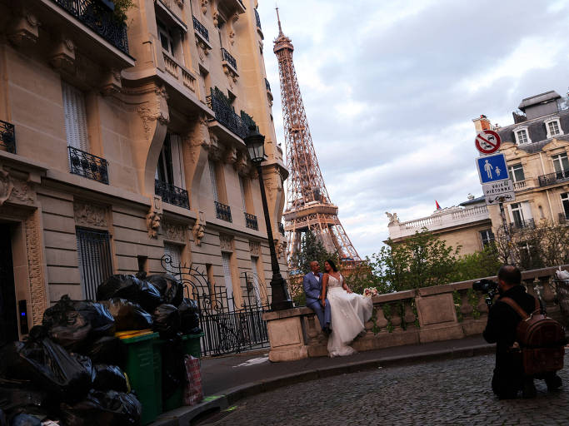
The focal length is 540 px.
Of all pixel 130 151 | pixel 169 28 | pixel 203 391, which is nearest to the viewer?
pixel 203 391

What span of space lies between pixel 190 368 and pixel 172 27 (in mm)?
13165

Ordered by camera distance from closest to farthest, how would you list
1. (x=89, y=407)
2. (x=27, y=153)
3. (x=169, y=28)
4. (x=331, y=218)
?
(x=89, y=407), (x=27, y=153), (x=169, y=28), (x=331, y=218)

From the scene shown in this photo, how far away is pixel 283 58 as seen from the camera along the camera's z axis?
2904 inches

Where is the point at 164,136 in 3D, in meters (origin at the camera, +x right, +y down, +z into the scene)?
(-3.14, -2.00, 14.31)

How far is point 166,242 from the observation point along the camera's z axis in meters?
14.9

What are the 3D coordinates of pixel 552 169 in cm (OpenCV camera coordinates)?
(2136, -348, 4301)

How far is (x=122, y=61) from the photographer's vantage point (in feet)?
41.5

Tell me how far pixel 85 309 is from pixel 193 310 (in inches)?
79.4

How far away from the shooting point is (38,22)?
10.5 m

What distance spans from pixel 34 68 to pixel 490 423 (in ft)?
33.9

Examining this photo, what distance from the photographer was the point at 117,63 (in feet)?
41.6

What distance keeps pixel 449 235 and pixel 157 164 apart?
1422 inches

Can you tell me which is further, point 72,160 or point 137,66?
point 137,66

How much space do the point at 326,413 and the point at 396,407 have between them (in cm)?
73

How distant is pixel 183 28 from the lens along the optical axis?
56.0ft

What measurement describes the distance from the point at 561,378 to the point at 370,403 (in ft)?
6.05

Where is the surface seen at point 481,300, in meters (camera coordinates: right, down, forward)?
(3.43, 1.53, 9.41)

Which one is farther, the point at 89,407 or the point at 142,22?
the point at 142,22

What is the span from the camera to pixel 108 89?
1285cm

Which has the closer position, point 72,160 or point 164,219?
point 72,160

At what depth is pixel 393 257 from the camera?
1539cm

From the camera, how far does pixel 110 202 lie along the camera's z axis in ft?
40.1
